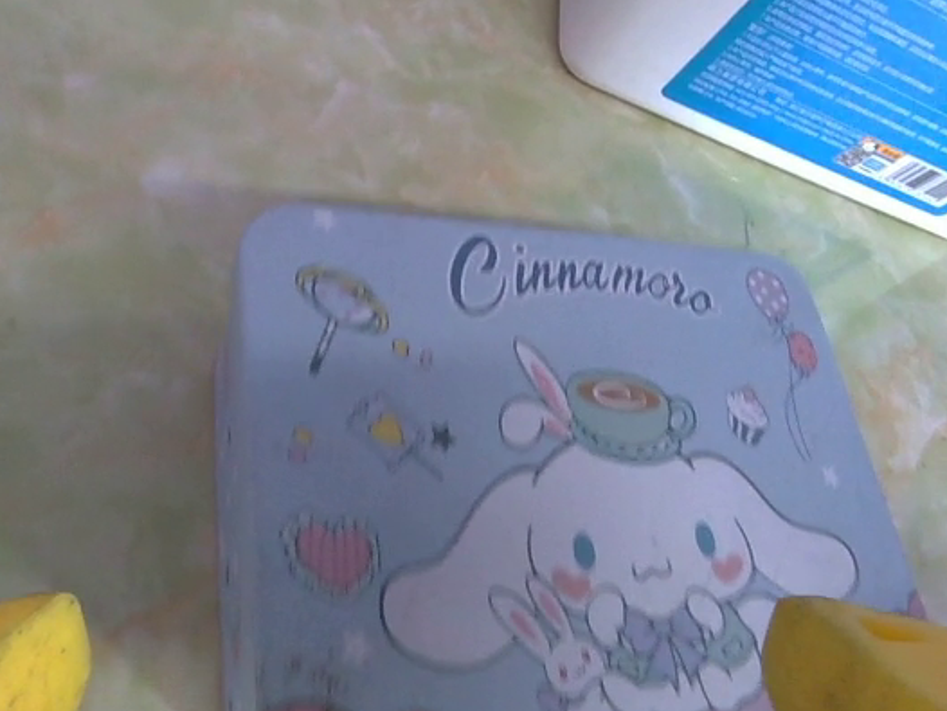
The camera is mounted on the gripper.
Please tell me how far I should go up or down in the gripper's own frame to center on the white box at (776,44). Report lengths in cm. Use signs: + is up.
4.7
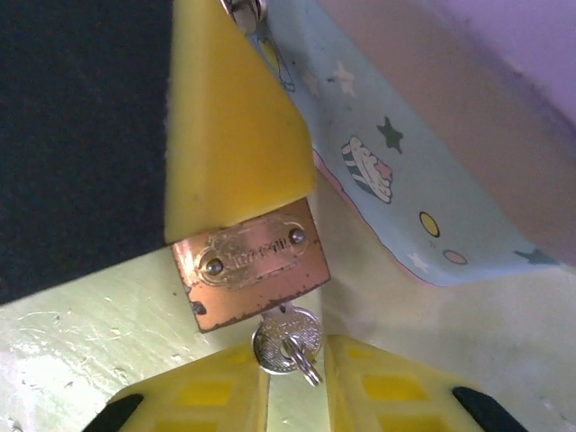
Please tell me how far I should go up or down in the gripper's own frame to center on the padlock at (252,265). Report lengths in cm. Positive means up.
3.4
